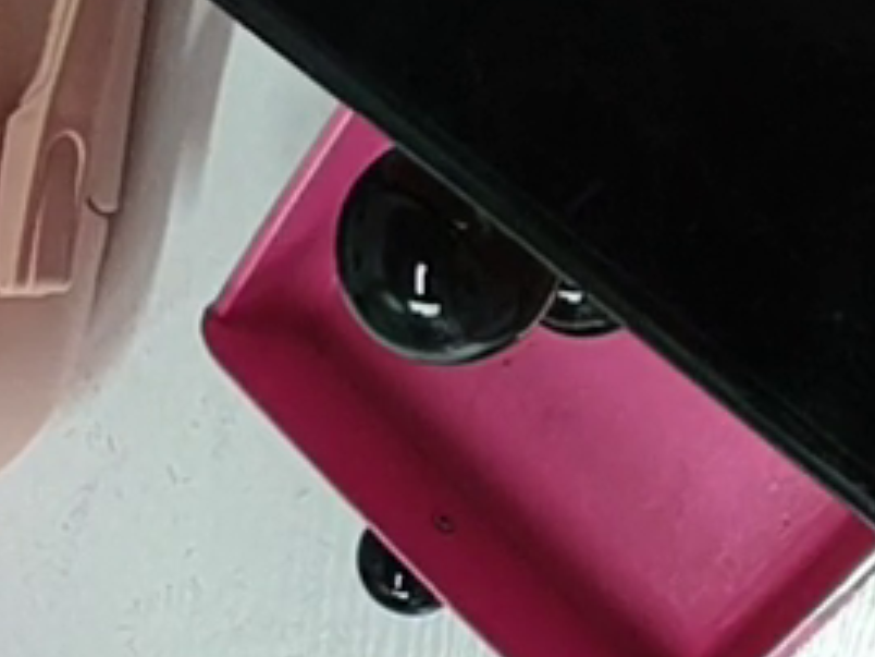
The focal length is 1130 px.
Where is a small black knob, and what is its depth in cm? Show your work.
Position in the image: (442, 286)
Endpoints: (344, 206), (508, 341)
Apparent size = sqrt((508 - 344)^2 + (341 - 206)^2) = 212 px
Actual size: about 2.7 cm
Depth = focal length * actual size / apparent size = 1130 * 2.7 / 212 = 14.4 cm
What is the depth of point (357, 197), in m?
0.141
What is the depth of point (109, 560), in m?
0.366
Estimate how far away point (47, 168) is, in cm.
25.7
